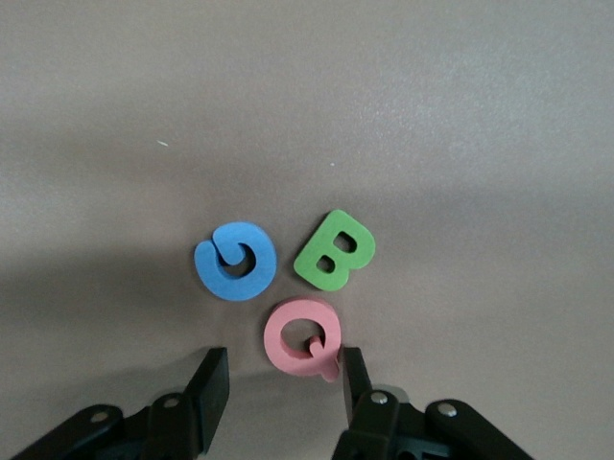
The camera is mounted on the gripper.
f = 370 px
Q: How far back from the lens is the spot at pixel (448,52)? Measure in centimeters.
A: 15.3 cm
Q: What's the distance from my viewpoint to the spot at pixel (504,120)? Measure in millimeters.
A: 156 mm
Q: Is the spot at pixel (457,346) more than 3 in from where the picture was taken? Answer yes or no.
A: Yes
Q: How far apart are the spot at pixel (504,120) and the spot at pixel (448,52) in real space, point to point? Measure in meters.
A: 0.037 m
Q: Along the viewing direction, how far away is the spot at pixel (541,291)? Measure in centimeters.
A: 16.3 cm
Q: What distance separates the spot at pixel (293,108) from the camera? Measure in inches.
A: 6.0 in
